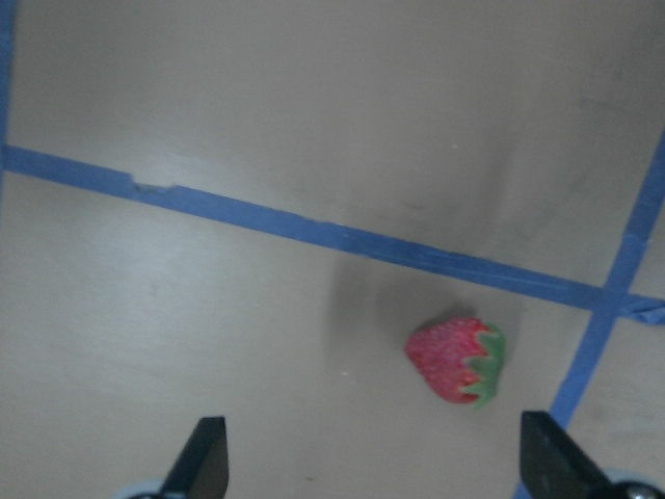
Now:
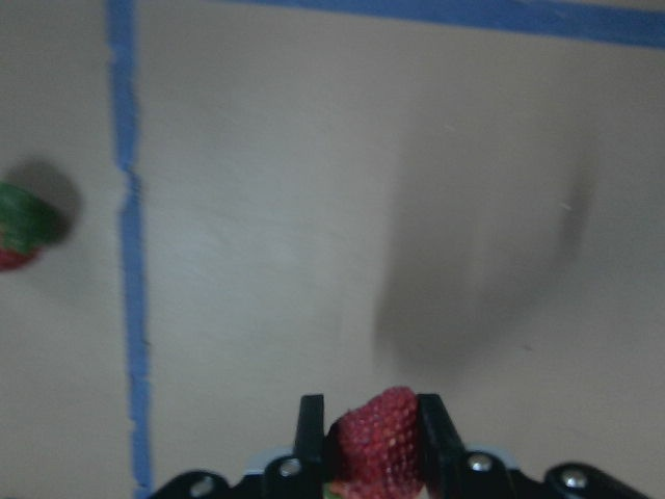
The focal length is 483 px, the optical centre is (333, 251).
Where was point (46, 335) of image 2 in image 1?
out of view
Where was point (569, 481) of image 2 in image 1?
on the gripper
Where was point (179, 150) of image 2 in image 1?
out of view
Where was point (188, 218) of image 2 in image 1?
out of view
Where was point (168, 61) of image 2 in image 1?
out of view
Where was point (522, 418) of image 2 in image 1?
out of view
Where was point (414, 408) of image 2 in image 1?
moved
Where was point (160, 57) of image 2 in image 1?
out of view
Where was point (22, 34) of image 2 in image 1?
out of view
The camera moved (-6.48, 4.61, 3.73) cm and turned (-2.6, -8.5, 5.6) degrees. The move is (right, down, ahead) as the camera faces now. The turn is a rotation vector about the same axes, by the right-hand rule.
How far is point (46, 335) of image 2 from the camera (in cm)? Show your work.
In image 1: out of view, so can't triangulate
Depth ≈ 20.8 cm
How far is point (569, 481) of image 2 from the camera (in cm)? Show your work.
In image 1: it moves with the camera, so can't triangulate
Depth ≈ 10.3 cm
